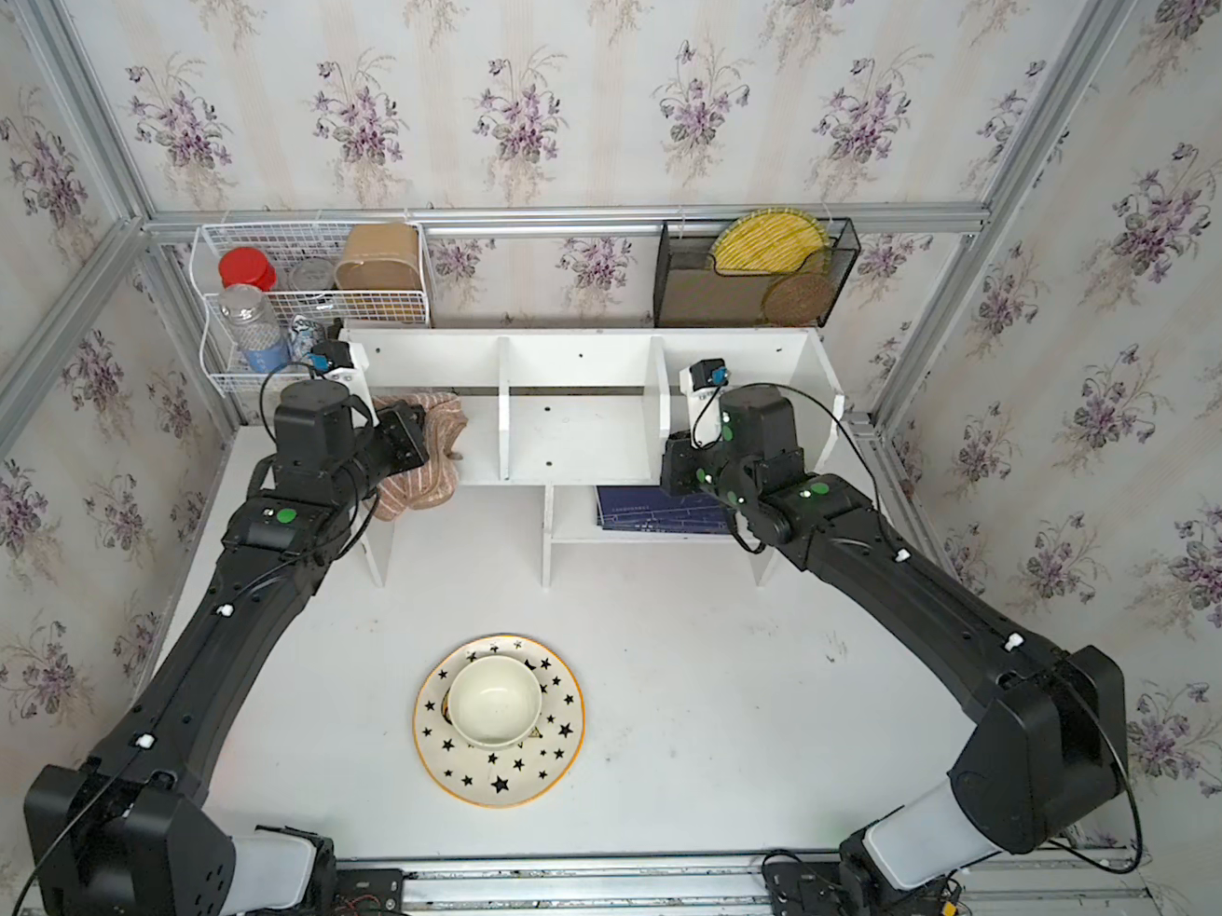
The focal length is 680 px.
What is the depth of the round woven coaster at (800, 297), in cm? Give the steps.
Actual size ≈ 10.0 cm
Edges: (766, 297), (835, 297)
Apparent size = 835 − 766 = 69 px
Distance = focal length × actual size ÷ apparent size = 680 × 10.0 ÷ 69 = 98.6 cm
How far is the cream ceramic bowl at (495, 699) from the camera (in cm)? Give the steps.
Actual size ≈ 11.9 cm
Edges: (448, 699), (542, 699)
Apparent size = 542 − 448 = 94 px
Distance = focal length × actual size ÷ apparent size = 680 × 11.9 ÷ 94 = 86.1 cm
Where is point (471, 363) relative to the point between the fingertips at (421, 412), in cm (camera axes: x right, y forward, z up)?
4.7, 9.6, 7.2
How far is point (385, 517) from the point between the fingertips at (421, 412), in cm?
12.9
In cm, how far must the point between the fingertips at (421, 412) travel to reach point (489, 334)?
13.4
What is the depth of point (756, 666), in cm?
95.0
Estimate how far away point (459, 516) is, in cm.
109.0
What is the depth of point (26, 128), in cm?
76.8
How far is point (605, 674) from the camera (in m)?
0.92
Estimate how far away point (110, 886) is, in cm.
41.4
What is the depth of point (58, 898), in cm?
41.6
